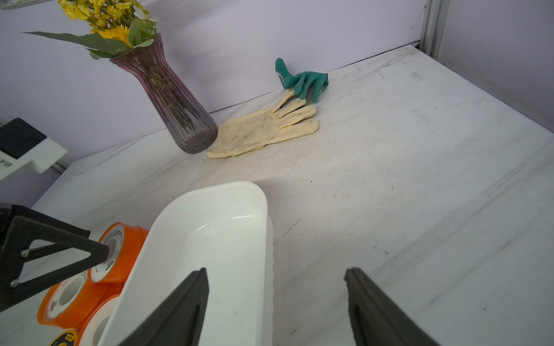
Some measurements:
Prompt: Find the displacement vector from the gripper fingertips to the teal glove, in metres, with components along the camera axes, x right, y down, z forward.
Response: (0.073, -0.238, 0.335)

